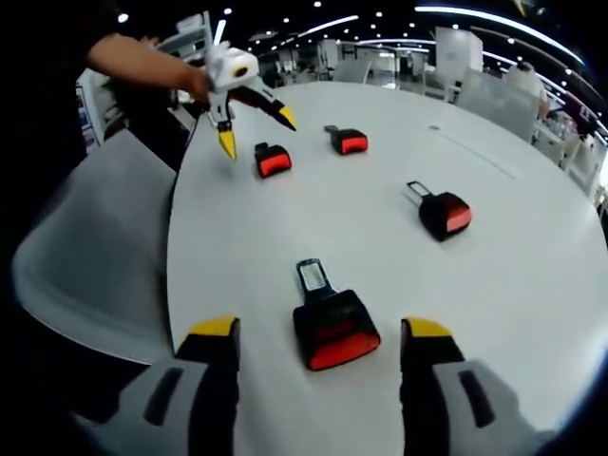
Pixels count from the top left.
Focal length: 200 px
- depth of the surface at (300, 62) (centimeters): 441
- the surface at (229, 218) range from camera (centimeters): 24
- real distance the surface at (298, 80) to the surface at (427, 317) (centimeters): 659
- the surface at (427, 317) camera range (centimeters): 13
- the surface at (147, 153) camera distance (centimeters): 31
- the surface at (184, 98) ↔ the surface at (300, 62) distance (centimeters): 572
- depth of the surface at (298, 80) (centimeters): 475
